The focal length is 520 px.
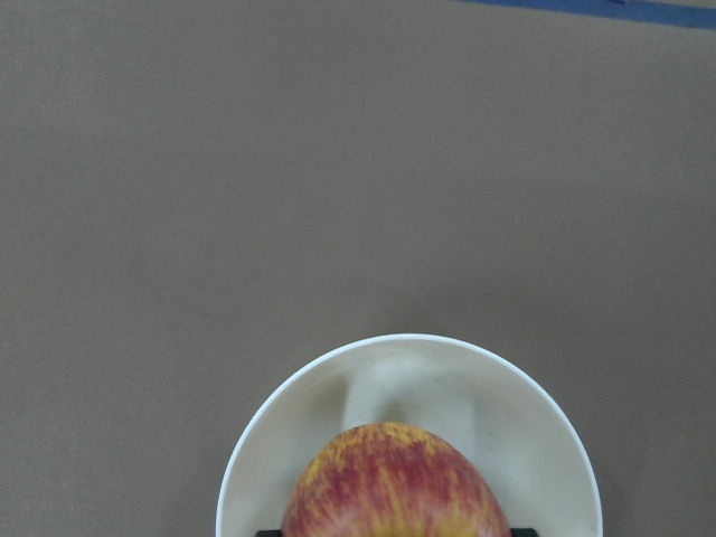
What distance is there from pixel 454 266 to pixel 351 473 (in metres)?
0.101

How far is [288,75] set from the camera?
0.221 m

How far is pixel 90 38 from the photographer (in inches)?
8.77

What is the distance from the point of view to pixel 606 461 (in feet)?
0.680

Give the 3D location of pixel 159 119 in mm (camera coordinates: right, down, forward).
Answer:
(-84, -64, 220)

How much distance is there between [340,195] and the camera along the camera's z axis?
216 millimetres

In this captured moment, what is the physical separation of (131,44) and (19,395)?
154 mm

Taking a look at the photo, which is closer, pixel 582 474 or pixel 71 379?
pixel 582 474

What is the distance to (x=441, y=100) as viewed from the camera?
8.65 inches

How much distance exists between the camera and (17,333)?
0.212m

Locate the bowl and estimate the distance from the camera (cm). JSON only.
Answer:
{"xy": [528, 434], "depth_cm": 18.6}

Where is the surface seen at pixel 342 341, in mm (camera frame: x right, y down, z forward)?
(-6, 29, 212)

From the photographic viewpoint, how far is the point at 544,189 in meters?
0.216

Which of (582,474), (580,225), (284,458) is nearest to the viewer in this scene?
(582,474)

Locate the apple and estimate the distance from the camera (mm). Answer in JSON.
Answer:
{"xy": [394, 480], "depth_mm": 137}

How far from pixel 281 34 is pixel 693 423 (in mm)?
234

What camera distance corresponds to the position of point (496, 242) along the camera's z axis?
0.704 feet

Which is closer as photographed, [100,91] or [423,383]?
[423,383]

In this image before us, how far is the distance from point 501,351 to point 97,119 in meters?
0.195
